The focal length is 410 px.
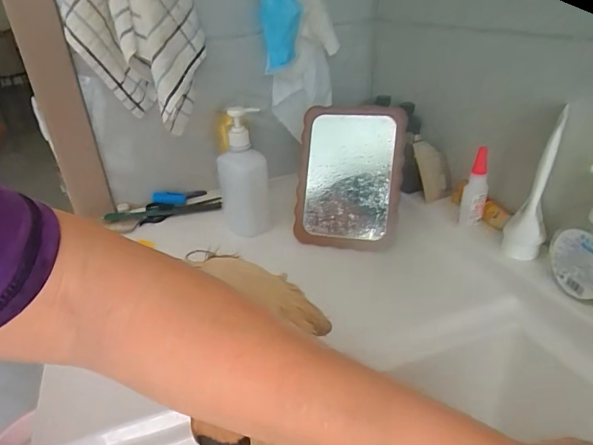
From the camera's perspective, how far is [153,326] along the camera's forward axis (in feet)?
0.644

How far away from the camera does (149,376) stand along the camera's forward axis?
0.202 m

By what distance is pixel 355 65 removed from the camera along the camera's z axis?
45.89 inches

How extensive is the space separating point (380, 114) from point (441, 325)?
0.303 metres

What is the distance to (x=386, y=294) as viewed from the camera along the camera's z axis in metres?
0.552

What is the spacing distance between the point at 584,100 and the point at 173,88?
0.519m

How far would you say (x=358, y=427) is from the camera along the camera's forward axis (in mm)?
170

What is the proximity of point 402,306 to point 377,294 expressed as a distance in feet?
0.114

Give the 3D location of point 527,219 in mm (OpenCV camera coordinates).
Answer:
(275, -4, 510)

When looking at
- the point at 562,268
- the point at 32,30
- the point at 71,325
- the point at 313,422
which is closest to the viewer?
the point at 313,422

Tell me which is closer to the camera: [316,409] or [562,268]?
[316,409]

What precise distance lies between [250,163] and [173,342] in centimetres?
45.6

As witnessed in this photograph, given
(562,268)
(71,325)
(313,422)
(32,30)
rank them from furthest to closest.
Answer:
(32,30) → (562,268) → (71,325) → (313,422)

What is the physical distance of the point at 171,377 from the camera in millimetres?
196

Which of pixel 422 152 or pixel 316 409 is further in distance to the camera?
pixel 422 152

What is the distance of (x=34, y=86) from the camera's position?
2.086 feet

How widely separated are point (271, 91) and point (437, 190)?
13.48 inches

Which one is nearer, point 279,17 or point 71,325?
point 71,325

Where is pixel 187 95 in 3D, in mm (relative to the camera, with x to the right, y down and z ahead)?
(-182, -212, 667)

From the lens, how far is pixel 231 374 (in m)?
0.184

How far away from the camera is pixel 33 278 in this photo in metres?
0.179

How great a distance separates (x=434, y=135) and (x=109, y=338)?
0.646m

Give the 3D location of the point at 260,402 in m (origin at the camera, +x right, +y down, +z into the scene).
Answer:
(-0.016, 0.080, 0.180)
